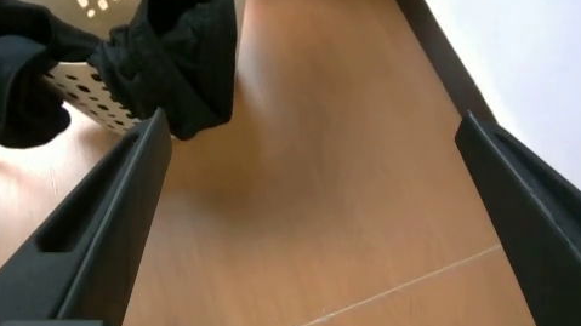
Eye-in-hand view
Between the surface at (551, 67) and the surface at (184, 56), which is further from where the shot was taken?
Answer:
The surface at (551, 67).
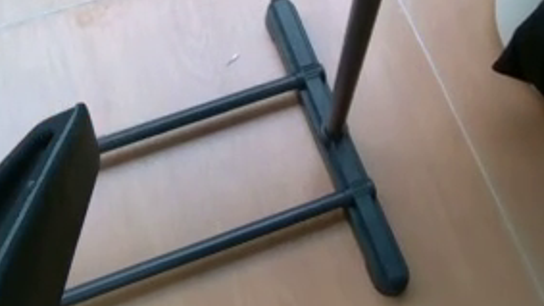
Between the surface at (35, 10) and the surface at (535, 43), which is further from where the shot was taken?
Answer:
The surface at (35, 10).
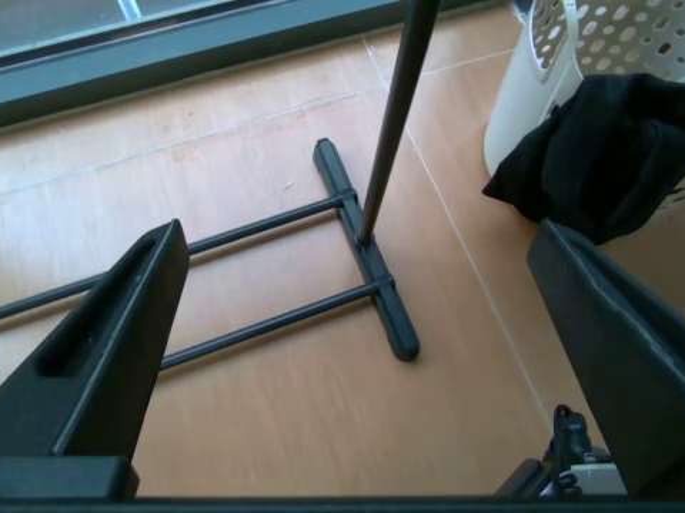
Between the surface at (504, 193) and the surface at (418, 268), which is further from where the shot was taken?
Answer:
The surface at (418, 268).
